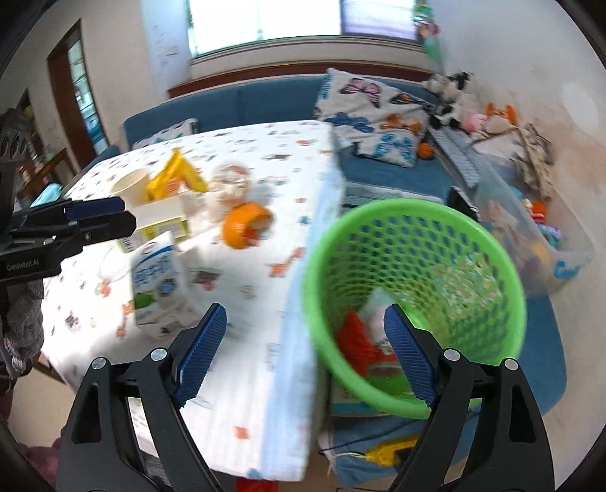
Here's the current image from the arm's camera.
1. For this image, is the camera closer to the blue sofa seen at (265, 102) or not, when compared with the green basket seen at (417, 299)? Return a boolean.
False
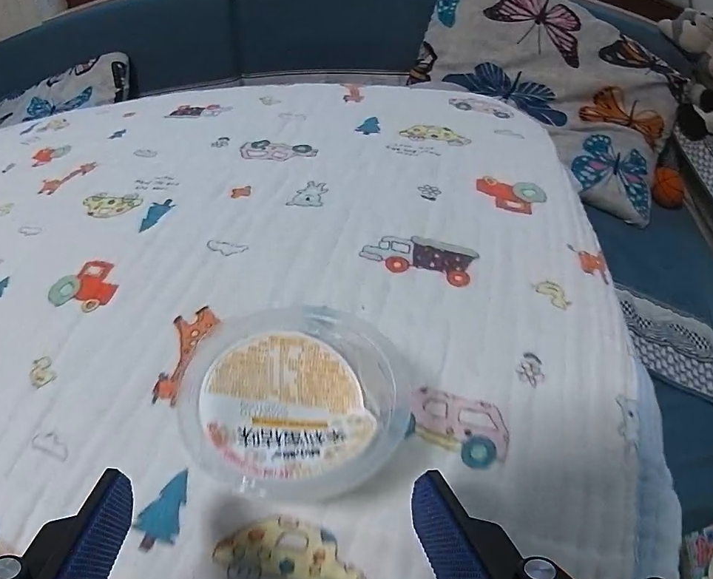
2. For this image, is the camera closer to the spot at (387, 89) or not, when compared with the yellow-and-white printed lid seen at (291, 406)? Return a boolean.
False
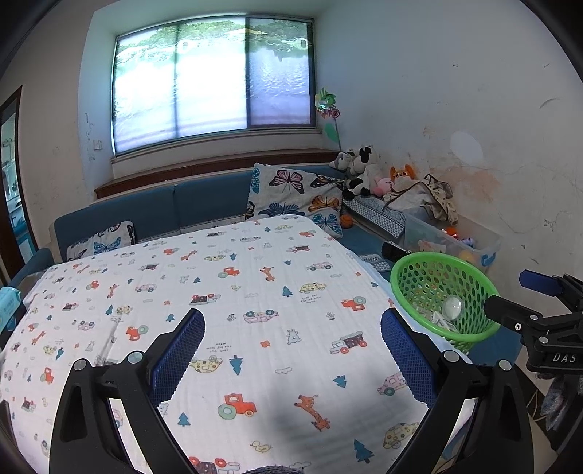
3. For this image, is the camera closer to the spot at (413, 90) or not, when compared with the white cloth seen at (254, 291)? Return a boolean.
False
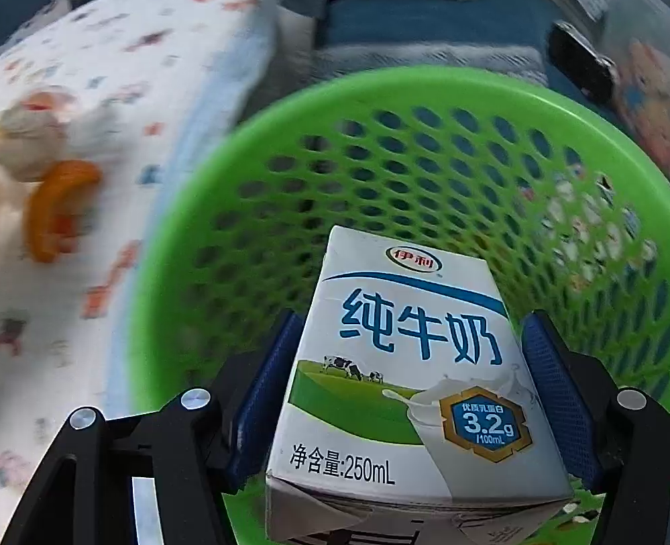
4. For this image, is the camera closer to the spot at (469, 404) or not, when compared with the orange peel seen at (57, 206)? Return a boolean.
True
